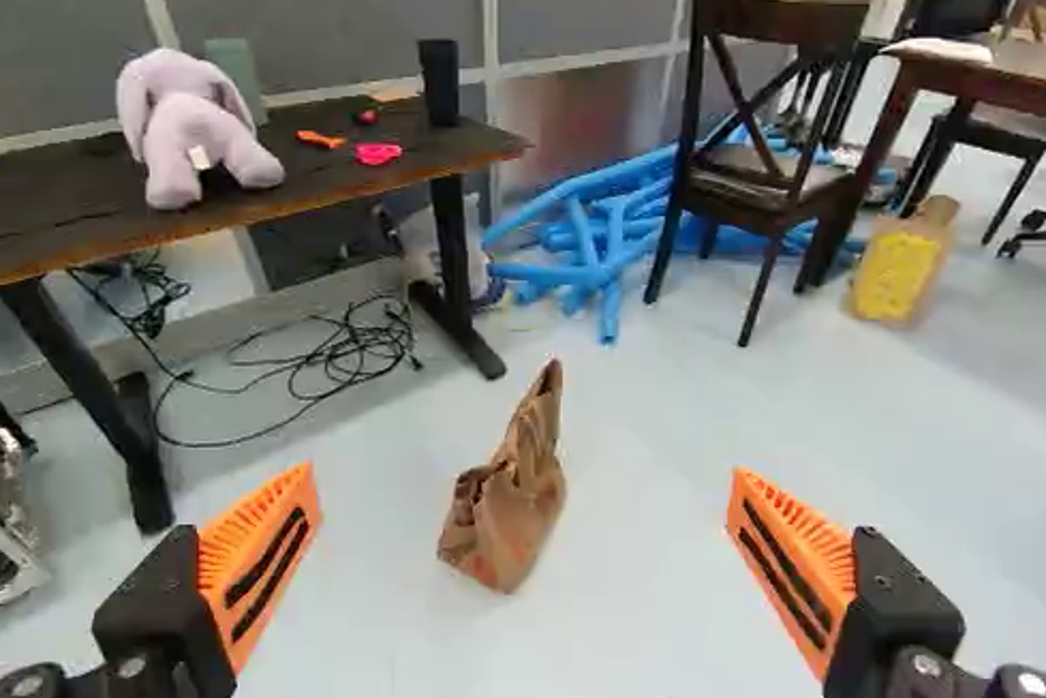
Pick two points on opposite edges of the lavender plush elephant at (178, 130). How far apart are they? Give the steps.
True size ≈ 21.1 cm
Opposite edges: (129, 148), (246, 106)
Size in pixels = √((246 - 129)² + (148 - 106)²) = 124 px
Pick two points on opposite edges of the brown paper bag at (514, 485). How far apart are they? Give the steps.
True size ≈ 40.1 cm
Opposite edges: (468, 574), (562, 396)
Size in pixels = √((562 - 468)² + (574 - 396)²) = 201 px
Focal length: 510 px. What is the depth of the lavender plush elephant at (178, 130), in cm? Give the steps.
Distance from the camera = focal length · true size / size in pixels = 510 · 21.1 / 124 = 86.8 cm
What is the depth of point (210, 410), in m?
1.395
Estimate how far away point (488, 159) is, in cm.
106.7
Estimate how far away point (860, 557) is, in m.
0.126
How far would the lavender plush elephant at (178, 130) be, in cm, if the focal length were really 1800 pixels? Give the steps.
Distance from the camera = focal length · true size / size in pixels = 1800 · 21.1 / 124 = 306.3 cm
